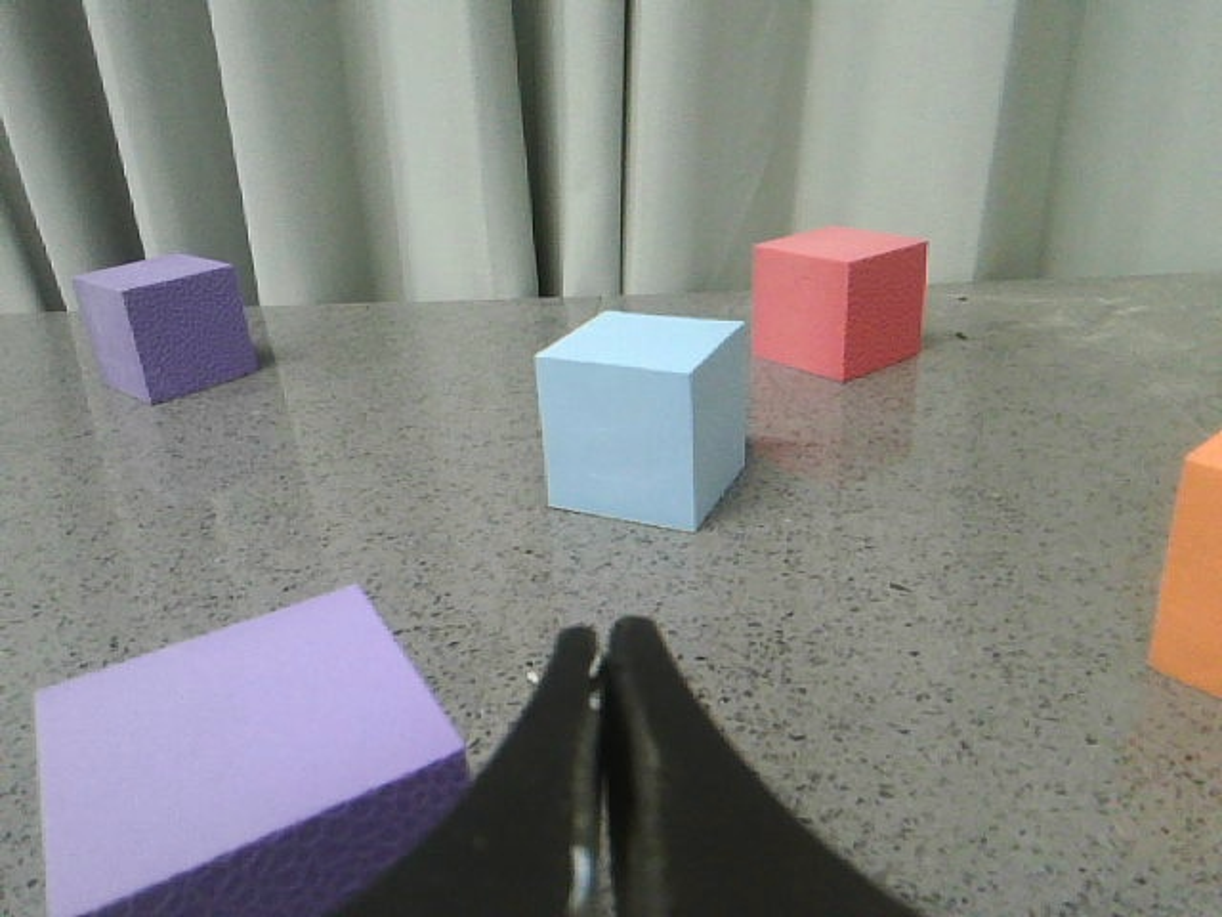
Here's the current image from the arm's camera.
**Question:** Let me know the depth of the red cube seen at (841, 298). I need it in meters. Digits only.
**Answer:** 0.447

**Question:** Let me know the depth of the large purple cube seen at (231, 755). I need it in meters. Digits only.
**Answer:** 0.155

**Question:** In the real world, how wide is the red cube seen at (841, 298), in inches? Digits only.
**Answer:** 3.4

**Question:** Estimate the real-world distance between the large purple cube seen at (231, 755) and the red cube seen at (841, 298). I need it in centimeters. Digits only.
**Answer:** 35.9

